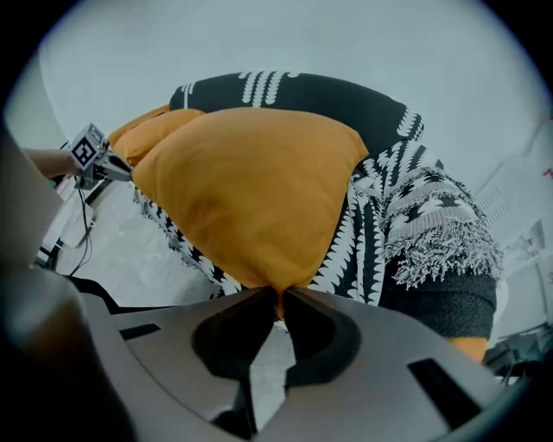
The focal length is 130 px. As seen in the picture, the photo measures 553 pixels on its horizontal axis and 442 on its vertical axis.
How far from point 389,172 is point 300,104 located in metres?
0.397

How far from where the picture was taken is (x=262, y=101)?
0.443 metres

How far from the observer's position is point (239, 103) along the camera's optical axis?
0.485 m

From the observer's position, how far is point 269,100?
0.430 metres

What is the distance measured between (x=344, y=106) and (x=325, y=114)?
2.87 inches

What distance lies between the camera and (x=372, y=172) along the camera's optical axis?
0.391 meters

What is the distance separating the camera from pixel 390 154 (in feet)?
1.041

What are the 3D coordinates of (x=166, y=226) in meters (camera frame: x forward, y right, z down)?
(0.270, -0.285, 0.013)

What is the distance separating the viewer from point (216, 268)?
22.4 centimetres

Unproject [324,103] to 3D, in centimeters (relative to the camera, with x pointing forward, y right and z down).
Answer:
(35.7, 16.1, -42.2)

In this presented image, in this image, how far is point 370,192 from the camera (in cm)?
30.8

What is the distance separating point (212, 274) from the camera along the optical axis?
228 mm

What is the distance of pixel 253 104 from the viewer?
466mm

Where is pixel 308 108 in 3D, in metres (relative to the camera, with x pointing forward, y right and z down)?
(0.391, 0.111, -0.421)
